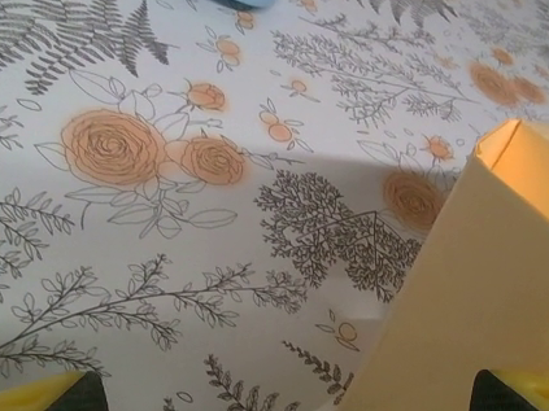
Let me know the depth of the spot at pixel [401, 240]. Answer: Roughly 23.5 centimetres.
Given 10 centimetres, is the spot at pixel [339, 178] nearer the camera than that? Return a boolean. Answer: False
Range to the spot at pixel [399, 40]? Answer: Roughly 35.5 centimetres.
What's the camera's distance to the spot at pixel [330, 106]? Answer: Roughly 27.5 centimetres.
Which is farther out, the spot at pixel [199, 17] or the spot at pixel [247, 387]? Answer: The spot at pixel [199, 17].
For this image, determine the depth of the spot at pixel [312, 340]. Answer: Roughly 18.5 centimetres.
